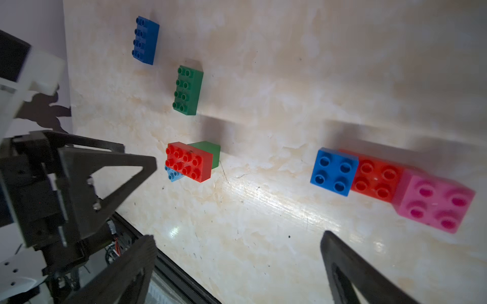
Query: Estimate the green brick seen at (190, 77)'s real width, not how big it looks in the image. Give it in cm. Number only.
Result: 3.6
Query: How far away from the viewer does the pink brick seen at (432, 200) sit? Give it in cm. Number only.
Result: 12.2
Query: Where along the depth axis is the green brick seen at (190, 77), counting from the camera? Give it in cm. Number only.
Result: 24.7
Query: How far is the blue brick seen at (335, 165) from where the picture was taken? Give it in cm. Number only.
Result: 15.1
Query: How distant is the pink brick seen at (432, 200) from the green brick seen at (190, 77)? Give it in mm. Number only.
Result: 275
